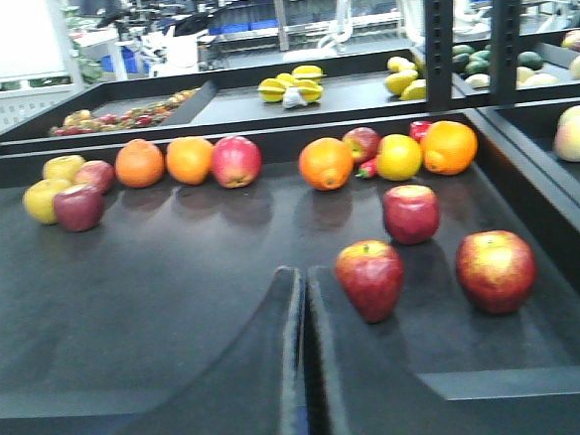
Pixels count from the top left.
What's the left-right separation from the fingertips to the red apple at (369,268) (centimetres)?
Right: 7 cm
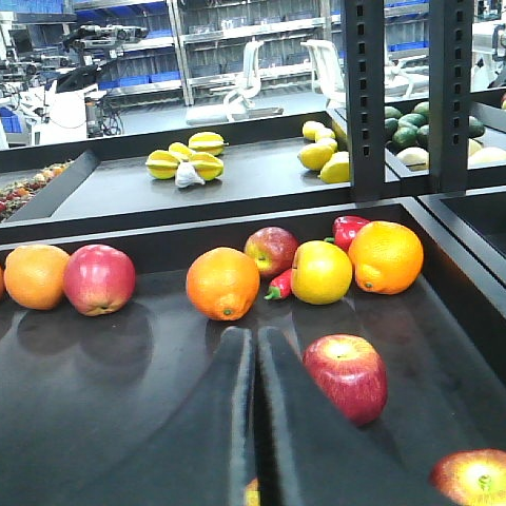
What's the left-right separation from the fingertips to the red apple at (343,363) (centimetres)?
Right: 8 cm
